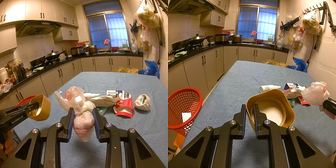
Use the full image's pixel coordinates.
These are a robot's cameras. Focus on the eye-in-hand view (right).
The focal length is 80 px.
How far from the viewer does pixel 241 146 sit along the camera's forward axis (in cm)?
13.5

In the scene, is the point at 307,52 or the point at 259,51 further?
the point at 259,51

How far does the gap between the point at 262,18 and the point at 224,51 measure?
148.6 cm

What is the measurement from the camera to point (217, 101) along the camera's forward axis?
245 millimetres

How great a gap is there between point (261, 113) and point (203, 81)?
4.114 ft

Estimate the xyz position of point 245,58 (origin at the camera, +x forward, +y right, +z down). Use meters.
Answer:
(1.685, -0.136, -0.566)

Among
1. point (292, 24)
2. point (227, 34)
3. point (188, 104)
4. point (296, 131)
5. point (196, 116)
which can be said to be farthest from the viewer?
point (227, 34)

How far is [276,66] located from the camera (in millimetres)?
645

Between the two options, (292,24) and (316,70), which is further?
(292,24)

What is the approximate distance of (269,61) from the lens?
1150 mm

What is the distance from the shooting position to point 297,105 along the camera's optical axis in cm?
27.2

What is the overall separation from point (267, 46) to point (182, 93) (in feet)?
5.44

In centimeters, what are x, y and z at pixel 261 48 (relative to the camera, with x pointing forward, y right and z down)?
(154.4, 19.4, -75.1)

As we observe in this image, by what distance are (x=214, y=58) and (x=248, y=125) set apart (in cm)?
142.6

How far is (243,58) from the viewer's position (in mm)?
1697

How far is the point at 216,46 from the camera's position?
4.143 ft

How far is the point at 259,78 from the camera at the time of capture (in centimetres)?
42.2
